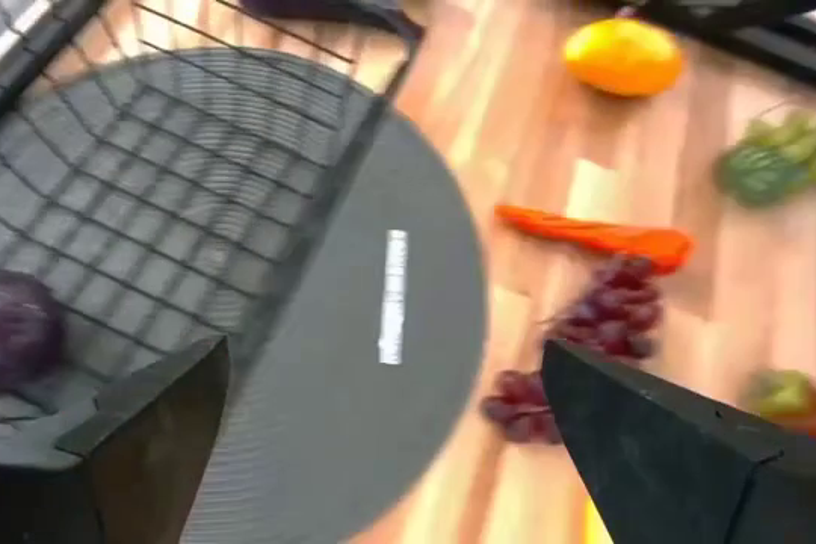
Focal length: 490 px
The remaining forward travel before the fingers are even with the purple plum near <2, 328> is 128 millimeters.
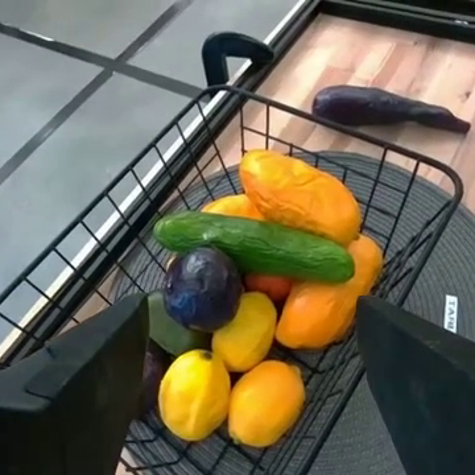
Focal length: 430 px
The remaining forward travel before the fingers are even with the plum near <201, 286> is 178 millimeters.
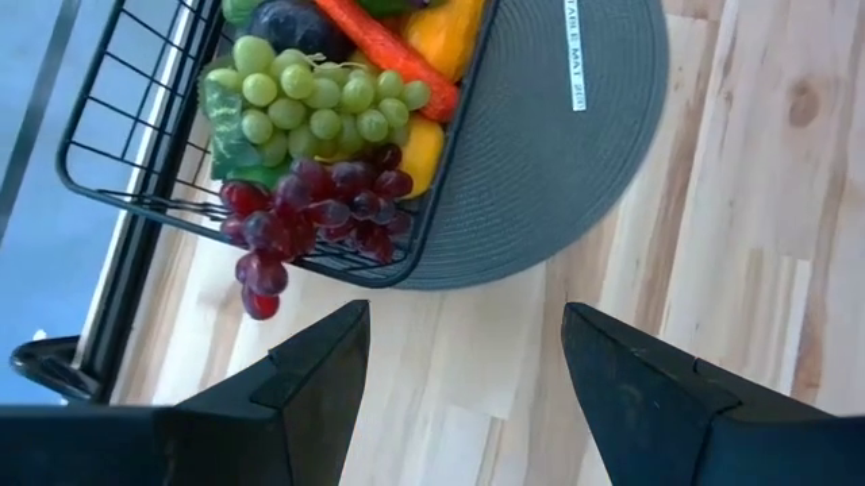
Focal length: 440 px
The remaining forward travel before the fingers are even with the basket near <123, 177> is 290 millimeters.
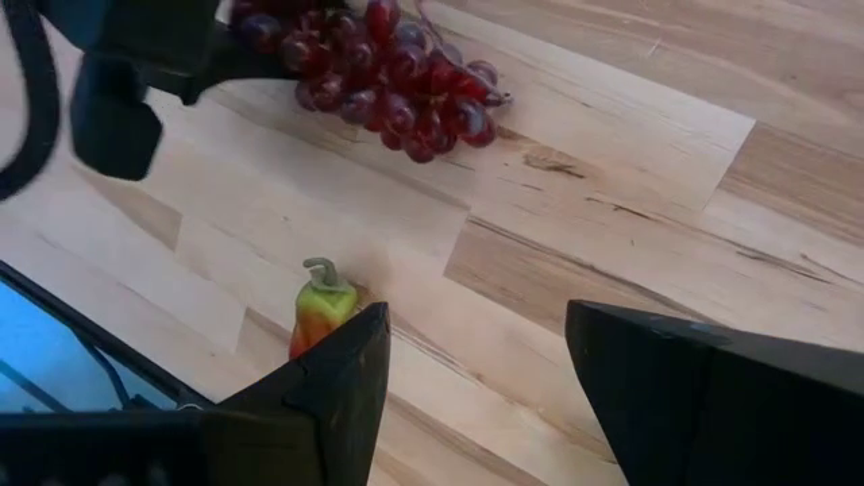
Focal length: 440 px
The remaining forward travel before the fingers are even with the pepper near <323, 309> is 115 millimeters.
